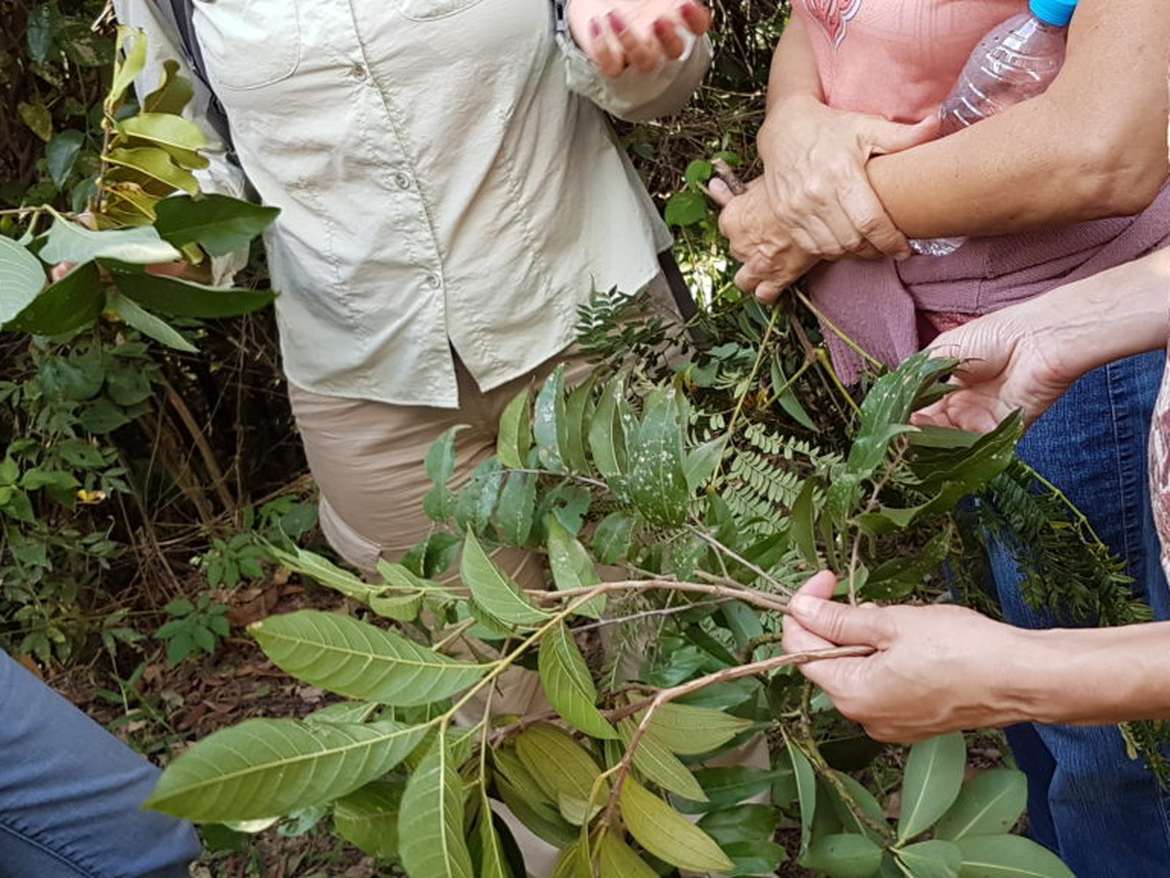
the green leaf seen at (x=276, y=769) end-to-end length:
0.2 m
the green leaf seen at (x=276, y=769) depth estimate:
1.3 m
